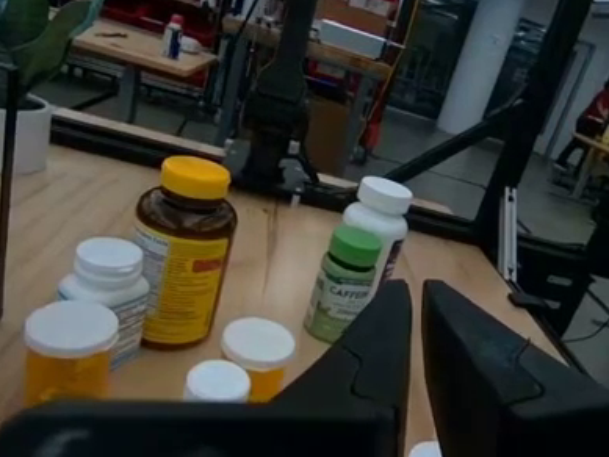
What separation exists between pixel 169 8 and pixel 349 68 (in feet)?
5.41

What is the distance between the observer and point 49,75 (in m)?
0.62

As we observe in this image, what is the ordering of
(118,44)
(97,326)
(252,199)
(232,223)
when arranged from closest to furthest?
(97,326)
(232,223)
(252,199)
(118,44)

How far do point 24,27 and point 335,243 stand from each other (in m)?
0.40

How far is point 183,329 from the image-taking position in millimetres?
397

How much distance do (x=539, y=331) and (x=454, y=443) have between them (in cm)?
57.4

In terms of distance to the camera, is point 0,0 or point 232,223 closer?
point 232,223

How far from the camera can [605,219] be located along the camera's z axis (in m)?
0.81

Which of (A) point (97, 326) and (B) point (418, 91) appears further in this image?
(B) point (418, 91)

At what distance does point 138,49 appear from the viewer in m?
2.15

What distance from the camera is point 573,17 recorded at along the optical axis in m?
0.68

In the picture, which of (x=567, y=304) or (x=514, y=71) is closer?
(x=567, y=304)

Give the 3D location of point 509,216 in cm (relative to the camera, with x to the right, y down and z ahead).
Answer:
(31.9, -1.8, 75.3)

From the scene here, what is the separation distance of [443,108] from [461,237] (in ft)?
13.25

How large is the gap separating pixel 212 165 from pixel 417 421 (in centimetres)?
25.2

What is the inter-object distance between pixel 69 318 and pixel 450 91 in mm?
4641

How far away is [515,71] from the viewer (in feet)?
14.31

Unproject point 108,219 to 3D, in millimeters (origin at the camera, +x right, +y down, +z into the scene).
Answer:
(-207, -10, 579)

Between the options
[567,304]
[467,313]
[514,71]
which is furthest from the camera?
[514,71]

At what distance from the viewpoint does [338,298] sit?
43.9 centimetres

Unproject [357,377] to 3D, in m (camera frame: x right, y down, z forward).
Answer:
(0.007, 0.019, 0.064)

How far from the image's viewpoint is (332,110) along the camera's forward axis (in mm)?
2746

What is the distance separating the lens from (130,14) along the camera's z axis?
10.502 ft
